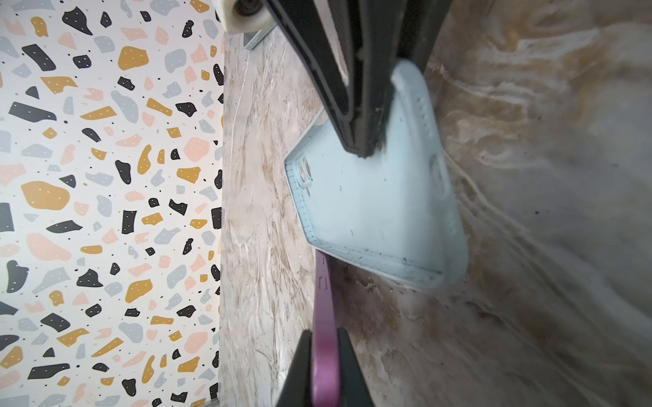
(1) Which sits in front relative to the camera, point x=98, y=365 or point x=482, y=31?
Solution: point x=482, y=31
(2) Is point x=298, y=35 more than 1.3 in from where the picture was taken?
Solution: yes
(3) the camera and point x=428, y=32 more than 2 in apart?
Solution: yes
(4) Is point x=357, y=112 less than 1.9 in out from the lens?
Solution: no
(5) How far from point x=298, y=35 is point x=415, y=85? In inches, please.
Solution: about 1.6 in
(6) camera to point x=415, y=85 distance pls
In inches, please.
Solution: about 2.5 in
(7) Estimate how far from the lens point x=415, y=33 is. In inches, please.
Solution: about 2.5 in
